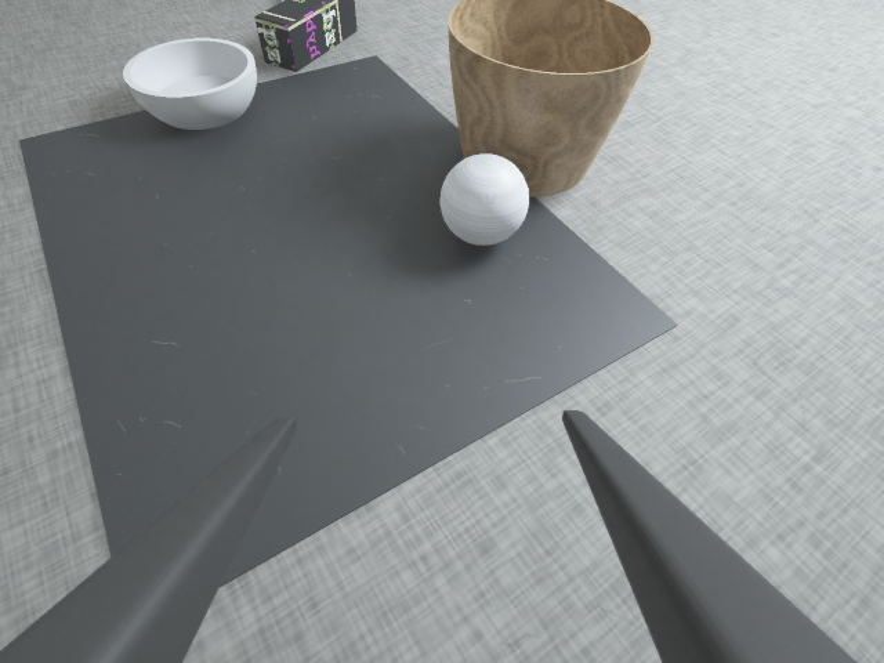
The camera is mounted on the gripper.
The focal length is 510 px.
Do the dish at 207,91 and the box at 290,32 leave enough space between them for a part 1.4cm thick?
Yes.
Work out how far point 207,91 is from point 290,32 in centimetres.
8.3
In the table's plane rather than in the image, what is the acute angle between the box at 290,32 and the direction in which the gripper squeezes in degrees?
62
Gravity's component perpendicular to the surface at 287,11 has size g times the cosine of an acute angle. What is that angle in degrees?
0
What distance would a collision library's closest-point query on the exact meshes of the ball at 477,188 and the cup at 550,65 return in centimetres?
1.1
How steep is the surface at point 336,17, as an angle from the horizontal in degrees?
90
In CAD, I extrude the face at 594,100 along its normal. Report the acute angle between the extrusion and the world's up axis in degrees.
83
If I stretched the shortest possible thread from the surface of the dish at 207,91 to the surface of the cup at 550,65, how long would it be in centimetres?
11.7
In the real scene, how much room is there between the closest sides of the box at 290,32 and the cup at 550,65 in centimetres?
12.6
